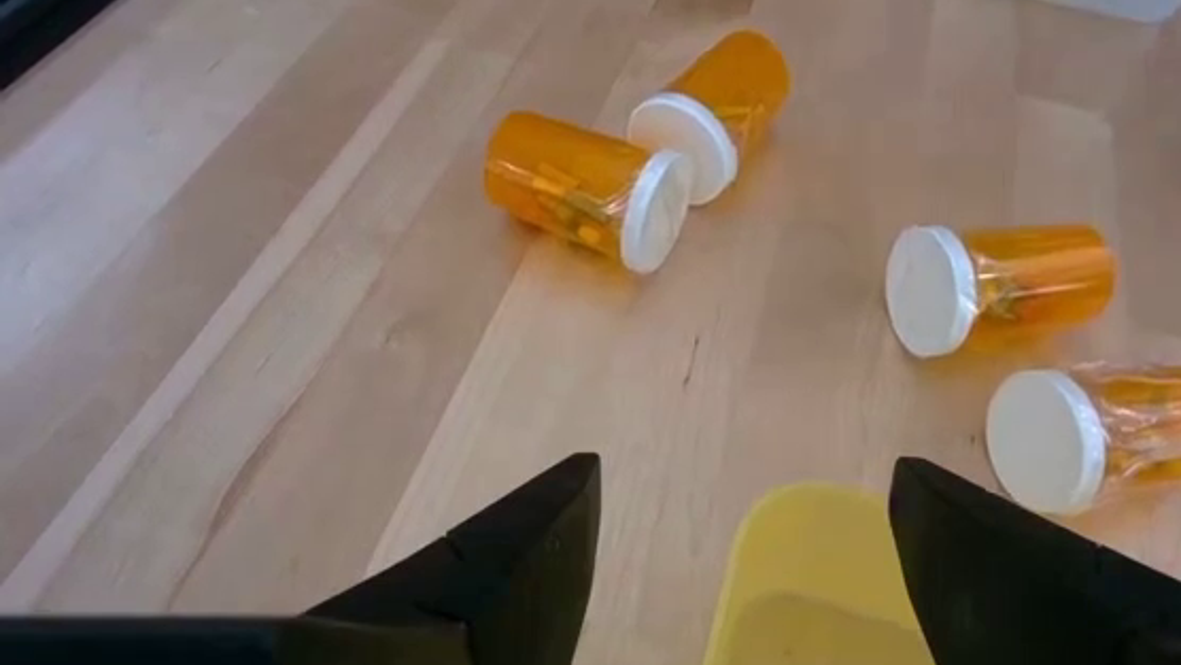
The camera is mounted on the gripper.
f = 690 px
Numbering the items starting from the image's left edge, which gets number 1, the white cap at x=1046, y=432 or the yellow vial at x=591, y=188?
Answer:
the yellow vial
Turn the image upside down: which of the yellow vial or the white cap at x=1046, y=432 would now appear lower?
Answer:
the yellow vial
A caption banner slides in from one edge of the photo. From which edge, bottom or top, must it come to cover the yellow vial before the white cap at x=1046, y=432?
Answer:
top
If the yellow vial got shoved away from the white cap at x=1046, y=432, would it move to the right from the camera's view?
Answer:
no
